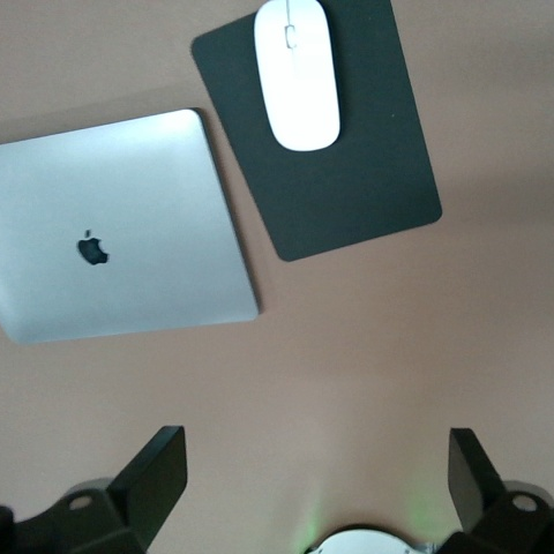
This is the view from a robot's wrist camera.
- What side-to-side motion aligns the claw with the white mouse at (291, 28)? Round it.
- left: 3 centimeters
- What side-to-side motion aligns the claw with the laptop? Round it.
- left: 23 centimeters
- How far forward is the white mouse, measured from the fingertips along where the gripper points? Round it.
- 19 centimeters
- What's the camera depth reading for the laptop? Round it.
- 44 centimeters
